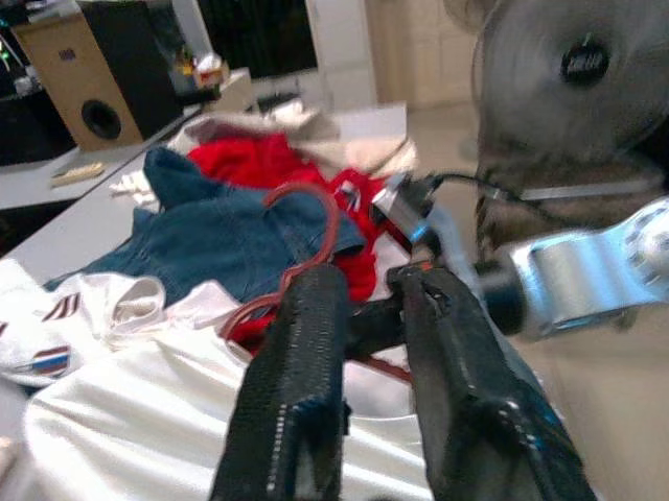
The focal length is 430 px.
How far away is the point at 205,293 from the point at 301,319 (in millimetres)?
346

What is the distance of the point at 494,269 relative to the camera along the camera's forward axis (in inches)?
9.83

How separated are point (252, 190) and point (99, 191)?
22.66 inches

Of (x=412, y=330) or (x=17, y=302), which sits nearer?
(x=412, y=330)

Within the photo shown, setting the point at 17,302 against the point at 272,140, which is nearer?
the point at 17,302

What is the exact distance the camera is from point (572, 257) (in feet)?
0.793

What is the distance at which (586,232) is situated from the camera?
0.817 ft

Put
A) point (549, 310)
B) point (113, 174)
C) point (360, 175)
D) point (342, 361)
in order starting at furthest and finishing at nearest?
point (113, 174)
point (360, 175)
point (549, 310)
point (342, 361)

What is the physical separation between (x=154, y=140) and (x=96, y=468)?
3.573 ft

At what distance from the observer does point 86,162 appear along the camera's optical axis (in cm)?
112.1

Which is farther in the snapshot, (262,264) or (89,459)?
(262,264)

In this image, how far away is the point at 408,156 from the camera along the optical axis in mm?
757

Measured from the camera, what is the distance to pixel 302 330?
2.77 inches

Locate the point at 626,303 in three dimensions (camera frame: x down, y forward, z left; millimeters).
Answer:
(26, 229, -157)

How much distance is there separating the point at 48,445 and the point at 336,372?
0.949ft

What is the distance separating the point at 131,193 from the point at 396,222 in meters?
0.757

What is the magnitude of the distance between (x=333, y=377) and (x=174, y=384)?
0.251m

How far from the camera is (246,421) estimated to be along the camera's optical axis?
0.060 m

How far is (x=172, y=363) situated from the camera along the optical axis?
0.898 ft

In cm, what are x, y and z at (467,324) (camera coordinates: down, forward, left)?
(1.2, 7.1, -2.2)

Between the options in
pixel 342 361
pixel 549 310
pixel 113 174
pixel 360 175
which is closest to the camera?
pixel 342 361

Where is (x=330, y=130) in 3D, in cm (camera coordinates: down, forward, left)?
(-24.8, 84.2, 1.5)

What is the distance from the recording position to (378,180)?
0.628 metres
